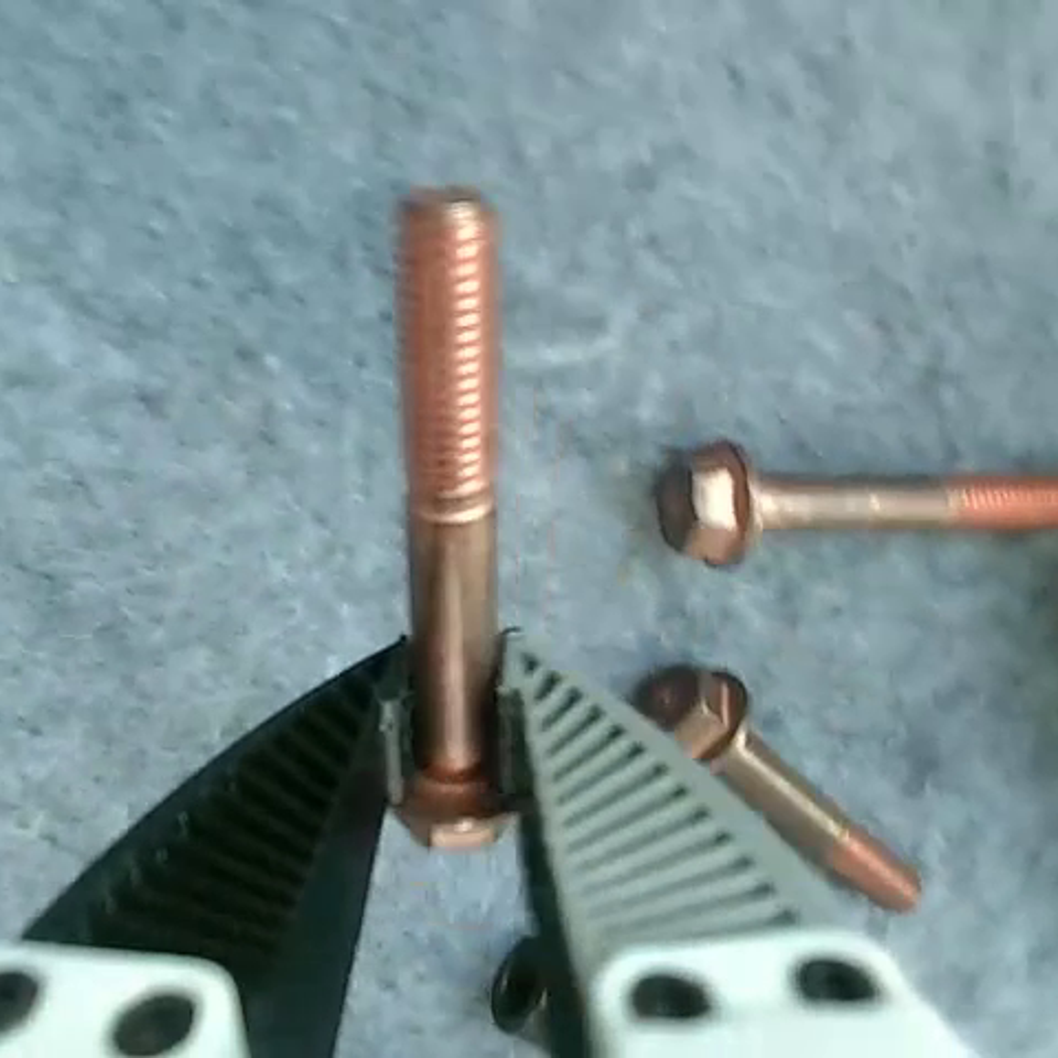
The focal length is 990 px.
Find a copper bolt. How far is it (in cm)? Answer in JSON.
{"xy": [448, 314], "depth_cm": 10.3}
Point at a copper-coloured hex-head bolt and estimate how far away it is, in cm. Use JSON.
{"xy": [697, 704], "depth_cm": 17.2}
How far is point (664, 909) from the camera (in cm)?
8.5
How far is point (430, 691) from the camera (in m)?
0.118
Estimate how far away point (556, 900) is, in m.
0.087
